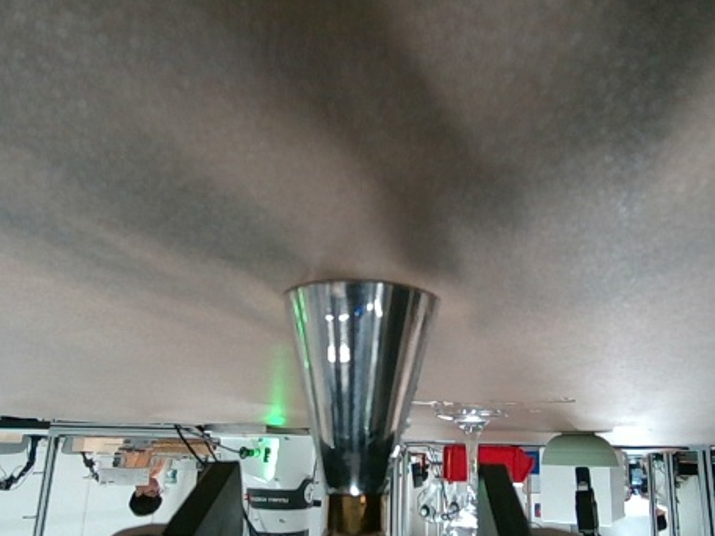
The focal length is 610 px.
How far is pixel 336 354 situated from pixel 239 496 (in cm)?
4.5

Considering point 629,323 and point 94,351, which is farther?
point 94,351

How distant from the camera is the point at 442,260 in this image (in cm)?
12.2

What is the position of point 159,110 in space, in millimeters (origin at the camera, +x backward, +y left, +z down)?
(-72, 23, -18)

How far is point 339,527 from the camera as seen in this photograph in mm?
140

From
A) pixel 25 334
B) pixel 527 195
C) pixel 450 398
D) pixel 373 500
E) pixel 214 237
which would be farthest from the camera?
pixel 450 398

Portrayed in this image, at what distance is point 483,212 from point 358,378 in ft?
0.211

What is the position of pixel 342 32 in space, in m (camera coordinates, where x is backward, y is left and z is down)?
(-0.057, 0.001, -0.022)

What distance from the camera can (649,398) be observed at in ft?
1.292

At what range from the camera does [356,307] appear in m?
0.143

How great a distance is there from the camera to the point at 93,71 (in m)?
0.065

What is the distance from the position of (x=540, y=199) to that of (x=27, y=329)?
19.3 centimetres

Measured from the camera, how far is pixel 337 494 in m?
0.145

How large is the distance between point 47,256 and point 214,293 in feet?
0.130

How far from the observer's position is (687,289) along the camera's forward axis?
0.135 meters

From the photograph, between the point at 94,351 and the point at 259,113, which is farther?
the point at 94,351

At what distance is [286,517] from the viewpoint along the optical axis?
3.754ft
